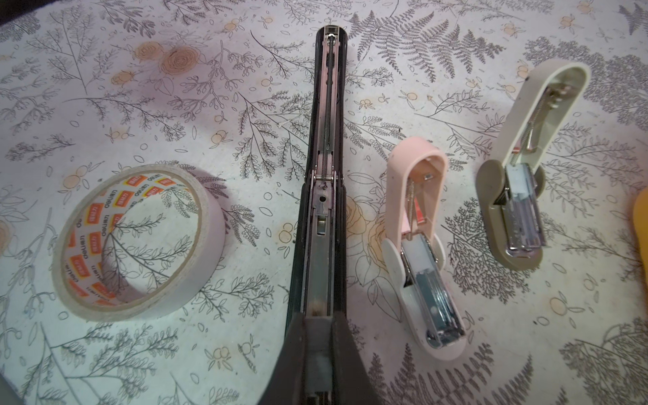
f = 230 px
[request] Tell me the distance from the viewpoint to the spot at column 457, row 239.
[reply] 15.3cm
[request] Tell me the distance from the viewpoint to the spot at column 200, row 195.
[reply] 14.4cm
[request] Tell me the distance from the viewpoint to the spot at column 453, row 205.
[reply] 16.2cm
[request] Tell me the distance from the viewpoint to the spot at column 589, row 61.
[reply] 21.5cm
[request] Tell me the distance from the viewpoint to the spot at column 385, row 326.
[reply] 13.4cm
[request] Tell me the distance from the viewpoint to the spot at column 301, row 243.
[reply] 13.3cm
